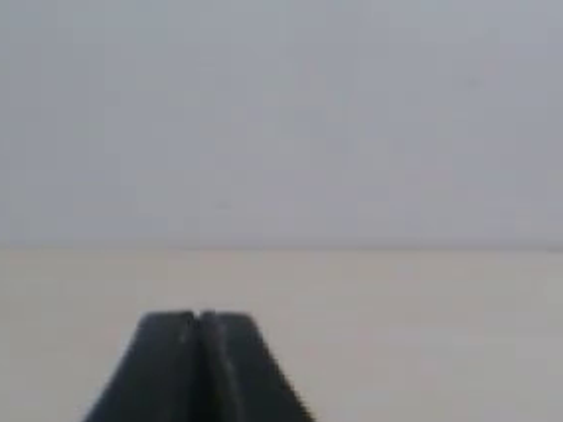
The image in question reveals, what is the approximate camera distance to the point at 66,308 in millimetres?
636

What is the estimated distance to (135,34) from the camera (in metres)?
0.65

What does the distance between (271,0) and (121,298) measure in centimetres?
22.3

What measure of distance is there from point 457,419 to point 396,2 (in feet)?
0.89

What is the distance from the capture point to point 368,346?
1.963 feet

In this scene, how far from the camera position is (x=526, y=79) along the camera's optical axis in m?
0.67

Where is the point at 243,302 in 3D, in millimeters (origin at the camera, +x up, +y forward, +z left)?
(-60, 644, 25)

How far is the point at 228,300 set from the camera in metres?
0.65

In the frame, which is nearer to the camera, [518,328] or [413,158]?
[518,328]

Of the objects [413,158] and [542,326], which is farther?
[413,158]

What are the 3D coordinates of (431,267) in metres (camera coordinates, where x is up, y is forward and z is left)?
(-0.038, 0.696, -0.104)

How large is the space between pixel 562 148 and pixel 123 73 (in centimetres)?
30.7

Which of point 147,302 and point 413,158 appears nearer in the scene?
point 147,302

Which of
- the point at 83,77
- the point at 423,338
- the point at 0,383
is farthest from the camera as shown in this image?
the point at 83,77

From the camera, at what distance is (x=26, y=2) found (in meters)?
0.64

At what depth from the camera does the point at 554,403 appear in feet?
1.81

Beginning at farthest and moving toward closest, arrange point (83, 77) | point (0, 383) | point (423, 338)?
point (83, 77), point (423, 338), point (0, 383)

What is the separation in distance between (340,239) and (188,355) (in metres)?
0.62

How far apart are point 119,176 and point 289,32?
0.16 meters

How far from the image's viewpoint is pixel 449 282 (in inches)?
26.56

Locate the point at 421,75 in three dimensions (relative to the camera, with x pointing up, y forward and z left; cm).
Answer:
(9.2, 66.7, -9.5)

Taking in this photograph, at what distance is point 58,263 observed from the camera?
0.70 metres

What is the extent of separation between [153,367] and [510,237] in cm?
64.6
